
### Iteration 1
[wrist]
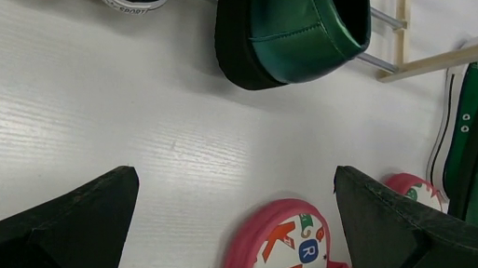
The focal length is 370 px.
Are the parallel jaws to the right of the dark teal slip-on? no

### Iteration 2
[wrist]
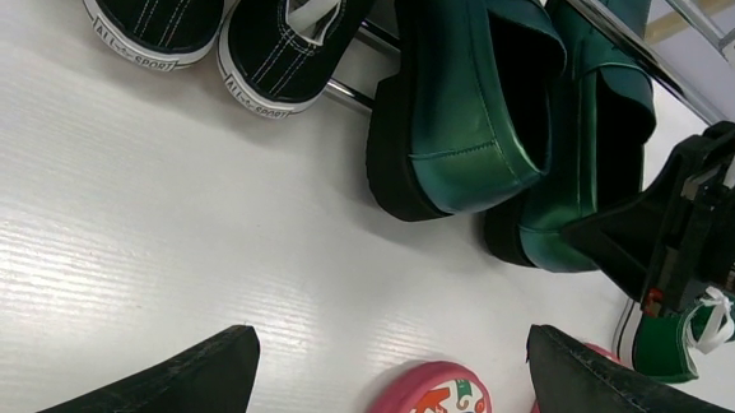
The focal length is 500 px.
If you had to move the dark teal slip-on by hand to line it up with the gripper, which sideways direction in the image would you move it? left
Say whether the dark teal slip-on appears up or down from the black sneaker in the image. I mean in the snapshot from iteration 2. down
